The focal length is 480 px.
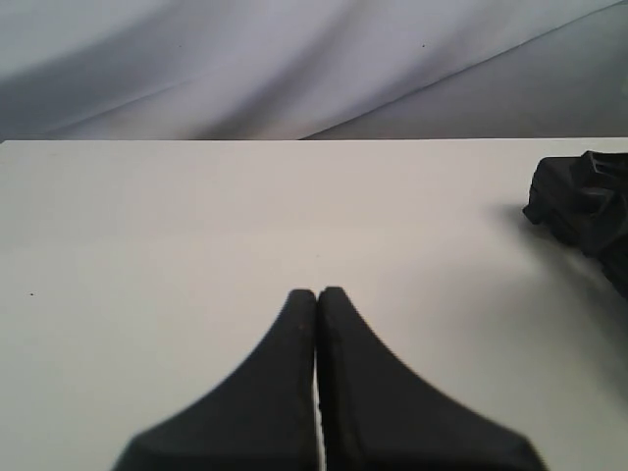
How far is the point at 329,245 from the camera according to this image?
1.531 ft

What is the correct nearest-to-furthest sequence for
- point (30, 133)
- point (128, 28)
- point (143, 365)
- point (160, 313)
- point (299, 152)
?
point (143, 365) < point (160, 313) < point (299, 152) < point (128, 28) < point (30, 133)

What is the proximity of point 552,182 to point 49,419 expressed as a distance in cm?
45.1

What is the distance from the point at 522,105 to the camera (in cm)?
91.7

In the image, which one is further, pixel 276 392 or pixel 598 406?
pixel 598 406

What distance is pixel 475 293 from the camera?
1.325 feet

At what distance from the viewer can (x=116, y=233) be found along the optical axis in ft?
1.620

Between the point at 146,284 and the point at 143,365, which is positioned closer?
the point at 143,365

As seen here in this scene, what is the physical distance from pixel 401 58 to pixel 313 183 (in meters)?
0.413

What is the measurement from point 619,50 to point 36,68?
40.96 inches

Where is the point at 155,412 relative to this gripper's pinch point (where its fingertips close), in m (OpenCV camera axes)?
(-0.103, 0.097, 0.196)

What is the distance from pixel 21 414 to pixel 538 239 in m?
0.445

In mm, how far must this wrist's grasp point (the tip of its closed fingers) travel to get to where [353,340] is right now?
33

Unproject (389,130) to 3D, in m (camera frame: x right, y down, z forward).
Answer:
(0.151, -0.162, 0.948)

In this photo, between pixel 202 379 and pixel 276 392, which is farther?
pixel 202 379

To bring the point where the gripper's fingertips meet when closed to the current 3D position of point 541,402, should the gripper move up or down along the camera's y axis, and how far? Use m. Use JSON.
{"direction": "down", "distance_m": 0.090}

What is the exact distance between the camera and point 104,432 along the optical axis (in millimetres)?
305

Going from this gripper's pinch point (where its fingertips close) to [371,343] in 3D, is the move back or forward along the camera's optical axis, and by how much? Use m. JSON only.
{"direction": "back", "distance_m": 0.031}

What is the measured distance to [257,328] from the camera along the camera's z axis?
37.7 cm

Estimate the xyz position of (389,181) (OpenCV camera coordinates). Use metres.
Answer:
(0.091, -0.039, 0.574)

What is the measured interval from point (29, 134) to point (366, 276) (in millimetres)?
821

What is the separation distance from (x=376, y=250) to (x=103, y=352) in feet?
0.805

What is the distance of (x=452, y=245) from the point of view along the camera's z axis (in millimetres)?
462

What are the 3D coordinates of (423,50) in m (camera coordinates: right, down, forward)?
(0.197, -0.290, 0.862)

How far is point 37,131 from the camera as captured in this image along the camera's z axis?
3.108ft

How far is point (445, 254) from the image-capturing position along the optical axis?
1.477 feet

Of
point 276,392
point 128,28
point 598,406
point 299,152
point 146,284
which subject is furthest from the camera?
point 128,28
